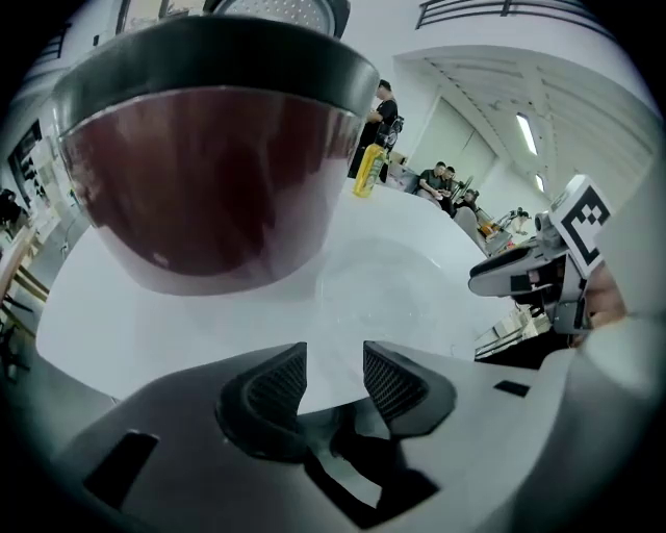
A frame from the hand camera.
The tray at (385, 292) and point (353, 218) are seven inches apart.
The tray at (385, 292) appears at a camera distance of nine inches.
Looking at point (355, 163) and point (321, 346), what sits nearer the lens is point (321, 346).
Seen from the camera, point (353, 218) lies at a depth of thirteen inches.
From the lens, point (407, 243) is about thirteen inches away.
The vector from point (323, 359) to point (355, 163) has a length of eighty-three inches.
